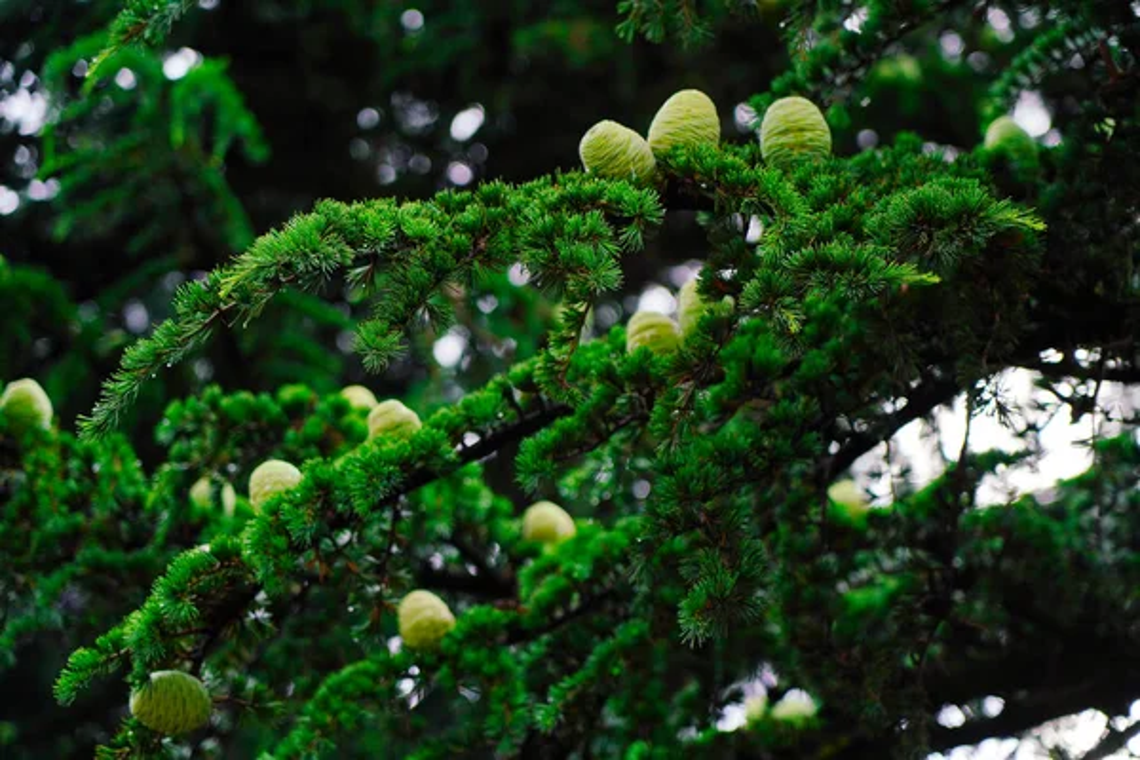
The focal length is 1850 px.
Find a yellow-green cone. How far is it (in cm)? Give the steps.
Position in the image: (171, 703)
Opposite edges: (132, 702), (211, 703)
Span in pixels = √((211 - 132)² + (703 - 702)²) = 79 px
Real span ≈ 6.3 cm
Distance from the camera = focal length × real span / span in pixels = 1850 × 6.3 / 79 = 147.5 cm
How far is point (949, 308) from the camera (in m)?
1.488
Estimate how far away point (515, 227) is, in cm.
131.2
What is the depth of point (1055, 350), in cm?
156.8
